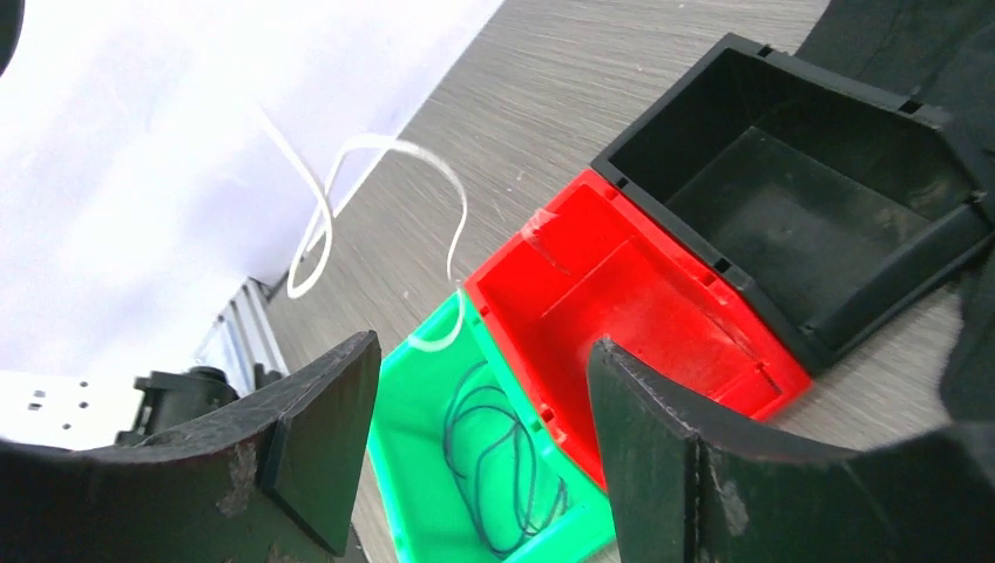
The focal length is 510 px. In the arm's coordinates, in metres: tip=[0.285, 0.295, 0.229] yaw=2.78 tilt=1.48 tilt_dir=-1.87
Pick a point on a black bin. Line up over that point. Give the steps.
Black bin: at (813, 178)
Where the gripper would land: (685, 484)
Offset right in the image ≈ 0.122 m
Offset up in the image ≈ 0.171 m
Image right, in the arm's axes = (cos(yaw), sin(yaw)) = (cos(2.78), sin(2.78)) = (-0.935, 0.354)
Image up, in the arm's axes = (-sin(yaw), cos(yaw)) = (-0.354, -0.935)
Move = offset right × image right + offset up × image up = 0.122 × (-0.935, 0.354) + 0.171 × (-0.354, -0.935) = (-0.175, -0.117) m
Goal = tip + move = (0.285, 0.295) + (-0.175, -0.117) = (0.110, 0.178) m
Distance to move = √((-0.175)² + (-0.117)²) = 0.211 m
Already lined up (within 0.02 m)? 0.211 ≥ 0.02, so no
